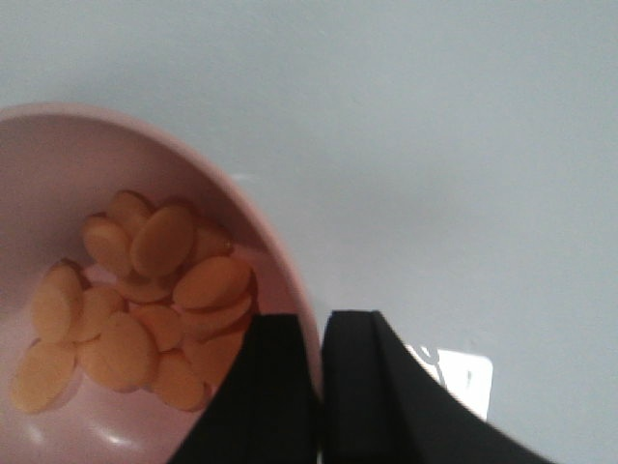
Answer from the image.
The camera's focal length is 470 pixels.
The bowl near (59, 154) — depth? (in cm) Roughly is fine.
13
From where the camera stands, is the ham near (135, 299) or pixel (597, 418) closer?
ham near (135, 299)
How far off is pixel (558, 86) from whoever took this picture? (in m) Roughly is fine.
0.20
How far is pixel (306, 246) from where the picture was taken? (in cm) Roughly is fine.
20
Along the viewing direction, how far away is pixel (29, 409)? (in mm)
153
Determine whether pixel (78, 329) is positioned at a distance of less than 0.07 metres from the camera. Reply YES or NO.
NO
